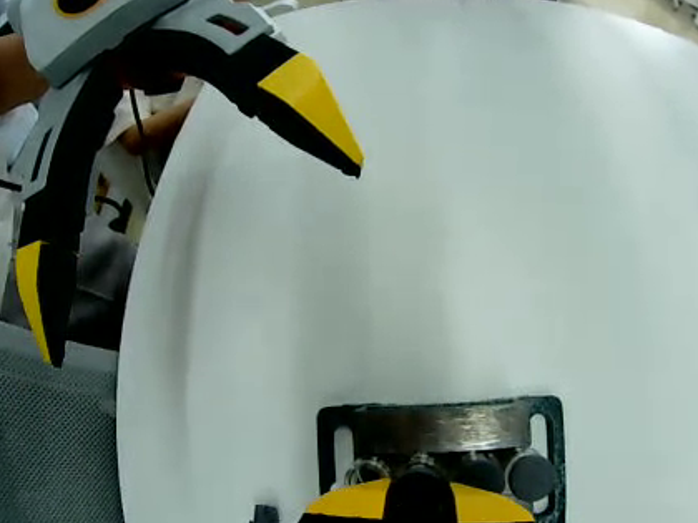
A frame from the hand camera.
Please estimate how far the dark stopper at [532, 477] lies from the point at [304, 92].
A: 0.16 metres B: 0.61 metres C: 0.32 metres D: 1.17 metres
A
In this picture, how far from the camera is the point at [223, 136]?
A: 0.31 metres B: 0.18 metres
A
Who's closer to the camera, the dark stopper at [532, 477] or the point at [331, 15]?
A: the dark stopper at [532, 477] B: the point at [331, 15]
A
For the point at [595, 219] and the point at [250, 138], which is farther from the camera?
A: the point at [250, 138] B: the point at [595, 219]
A
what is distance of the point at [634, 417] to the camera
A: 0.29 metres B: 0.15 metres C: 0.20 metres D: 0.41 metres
B
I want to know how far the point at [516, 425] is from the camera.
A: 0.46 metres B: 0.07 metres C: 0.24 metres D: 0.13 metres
D
